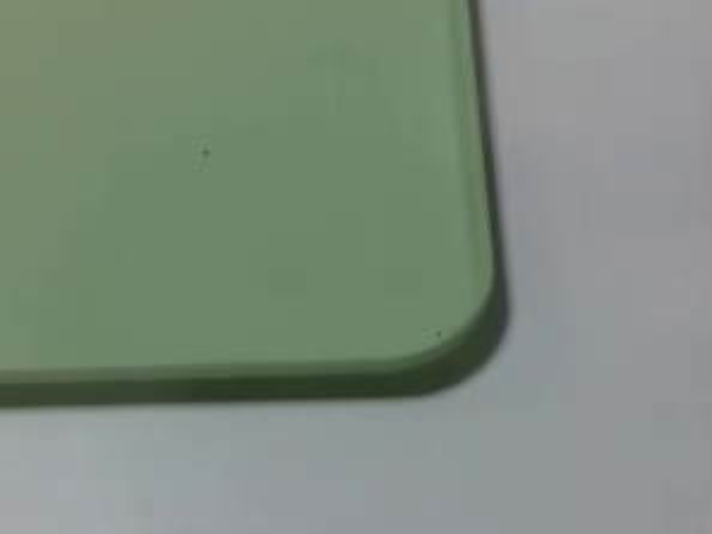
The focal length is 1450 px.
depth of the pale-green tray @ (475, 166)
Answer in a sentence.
Relative to the camera, the pale-green tray @ (475, 166) sits at a depth of 44.6 cm.

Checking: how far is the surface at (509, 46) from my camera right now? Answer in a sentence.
The scene depth at the surface at (509, 46) is 48.4 cm.

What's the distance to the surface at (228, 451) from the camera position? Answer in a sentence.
Looking through the camera, the surface at (228, 451) is about 39.8 cm away.

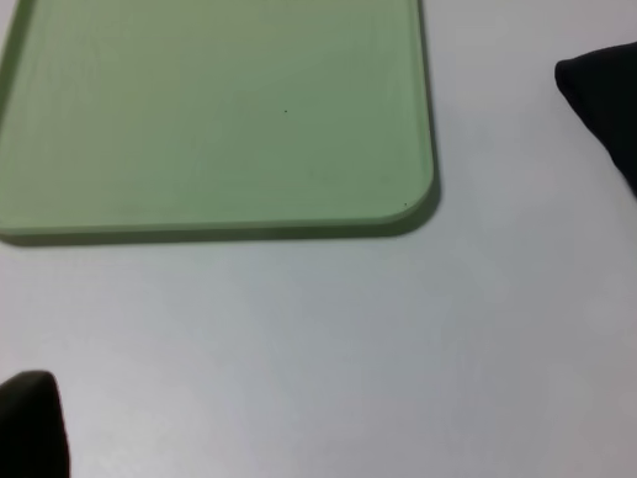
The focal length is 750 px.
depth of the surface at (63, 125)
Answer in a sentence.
Relative to the camera, the surface at (63, 125) sits at a depth of 45.9 cm.

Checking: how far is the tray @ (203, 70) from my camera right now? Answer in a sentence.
The scene depth at the tray @ (203, 70) is 47.5 cm.

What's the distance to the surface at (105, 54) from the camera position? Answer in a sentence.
Looking through the camera, the surface at (105, 54) is about 48.7 cm away.

